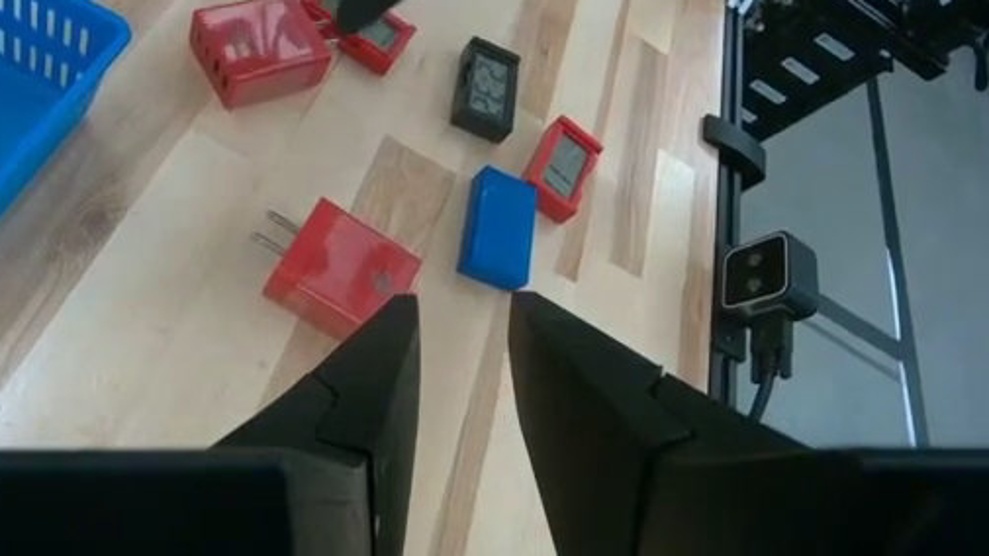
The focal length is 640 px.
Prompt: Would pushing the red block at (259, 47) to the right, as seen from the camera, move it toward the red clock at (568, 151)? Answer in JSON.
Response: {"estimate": "yes"}

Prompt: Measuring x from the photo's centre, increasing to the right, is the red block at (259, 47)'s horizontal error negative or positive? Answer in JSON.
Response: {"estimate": "negative"}

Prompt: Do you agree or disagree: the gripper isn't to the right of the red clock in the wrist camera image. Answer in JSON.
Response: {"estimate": "agree"}

